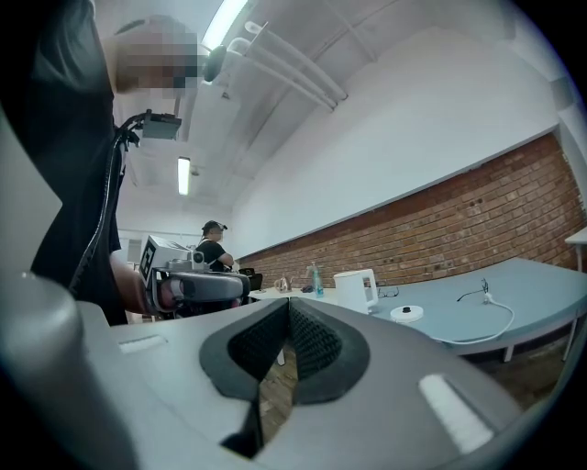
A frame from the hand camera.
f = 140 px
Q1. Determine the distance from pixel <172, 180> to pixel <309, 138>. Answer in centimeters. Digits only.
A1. 309.3

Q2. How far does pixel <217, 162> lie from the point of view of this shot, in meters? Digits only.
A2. 2.357

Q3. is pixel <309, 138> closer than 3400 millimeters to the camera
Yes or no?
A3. yes

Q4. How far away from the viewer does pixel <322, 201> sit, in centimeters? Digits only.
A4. 143.5

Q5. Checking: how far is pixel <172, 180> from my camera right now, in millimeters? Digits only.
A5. 2484

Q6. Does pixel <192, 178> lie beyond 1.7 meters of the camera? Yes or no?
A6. yes

